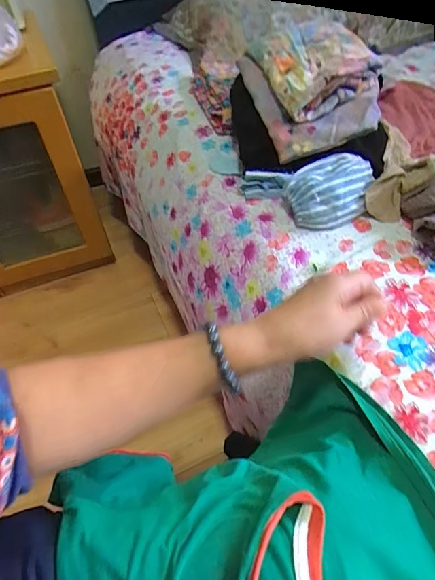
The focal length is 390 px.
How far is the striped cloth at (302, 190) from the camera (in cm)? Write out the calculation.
Edges: (244, 196), (372, 170)
Real span: about 18.5 cm
Apparent span = sqrt((372 - 244)^2 + (196 - 170)^2) = 131 px
Depth = focal length * real span / apparent span = 390 * 18.5 / 131 = 55.1 cm
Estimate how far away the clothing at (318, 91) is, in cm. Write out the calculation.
Edges: (256, 111), (379, 58)
Real span: about 19.9 cm
Apparent span = sqrt((379 - 256)^2 + (111 - 58)^2) = 134 px
Depth = focal length * real span / apparent span = 390 * 19.9 / 134 = 57.9 cm
